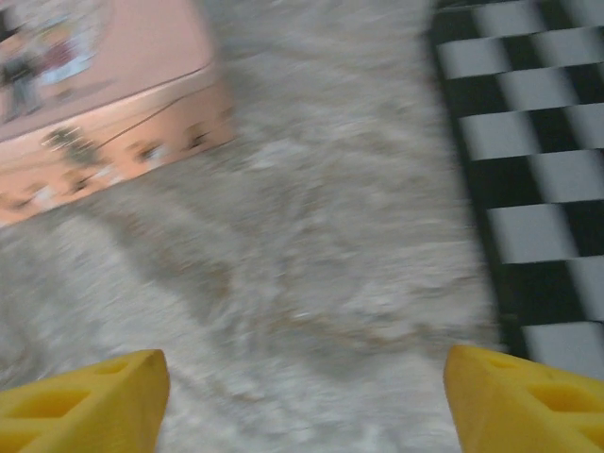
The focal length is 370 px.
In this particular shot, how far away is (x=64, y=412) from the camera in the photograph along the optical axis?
7.3 centimetres

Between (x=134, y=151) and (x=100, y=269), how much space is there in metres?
0.101

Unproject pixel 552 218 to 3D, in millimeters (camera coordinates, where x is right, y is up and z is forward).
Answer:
(168, 6, 245)

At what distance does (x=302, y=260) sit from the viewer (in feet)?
0.952

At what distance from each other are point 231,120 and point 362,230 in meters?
0.164

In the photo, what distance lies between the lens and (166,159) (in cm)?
32.8

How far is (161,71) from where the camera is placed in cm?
26.5

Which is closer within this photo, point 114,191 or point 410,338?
point 410,338

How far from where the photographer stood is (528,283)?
23.1 cm

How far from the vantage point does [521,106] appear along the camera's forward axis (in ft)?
0.927

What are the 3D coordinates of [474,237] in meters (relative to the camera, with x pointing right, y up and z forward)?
(0.133, -0.008, 0.285)

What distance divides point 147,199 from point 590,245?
33.6cm

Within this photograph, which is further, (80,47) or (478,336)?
(80,47)

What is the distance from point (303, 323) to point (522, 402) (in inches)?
8.44

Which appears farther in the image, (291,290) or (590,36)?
(590,36)

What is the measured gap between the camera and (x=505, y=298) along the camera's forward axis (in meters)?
0.239

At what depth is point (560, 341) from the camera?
21.6cm
